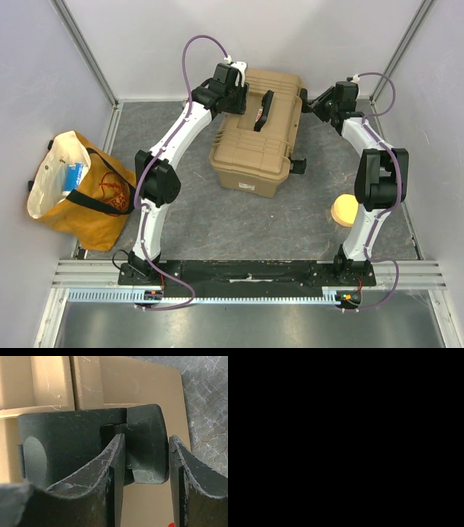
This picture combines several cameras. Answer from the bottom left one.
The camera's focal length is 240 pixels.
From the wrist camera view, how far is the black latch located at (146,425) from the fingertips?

0.011 m

